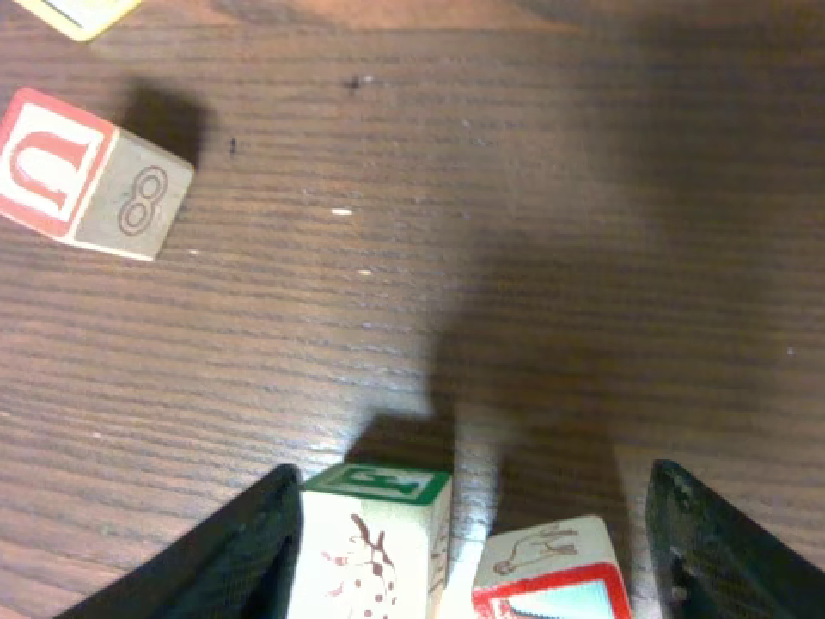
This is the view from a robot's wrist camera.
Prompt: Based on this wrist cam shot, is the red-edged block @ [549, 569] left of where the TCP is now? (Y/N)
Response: N

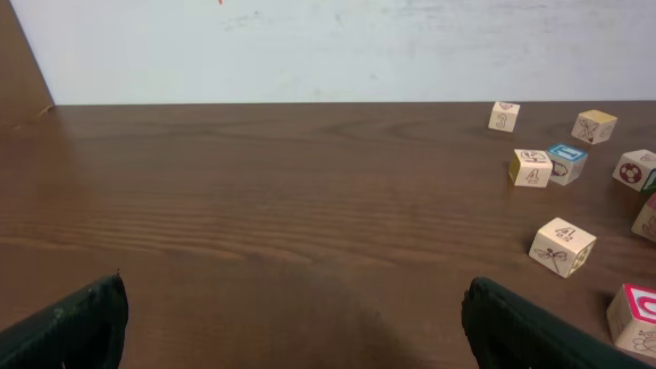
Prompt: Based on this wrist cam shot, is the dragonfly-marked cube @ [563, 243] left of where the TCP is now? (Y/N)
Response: N

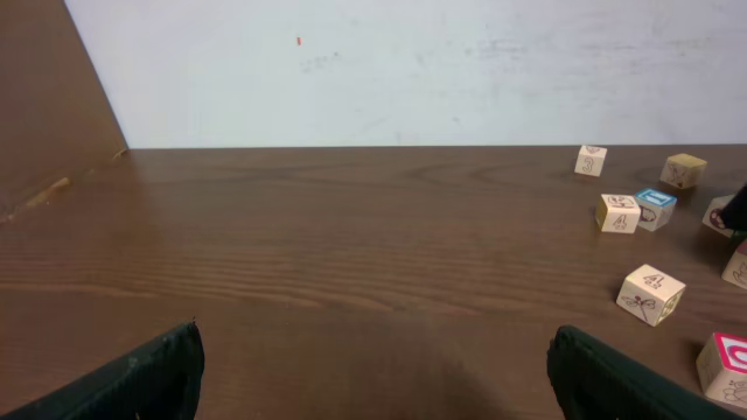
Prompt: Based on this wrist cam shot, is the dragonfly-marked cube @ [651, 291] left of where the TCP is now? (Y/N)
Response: N

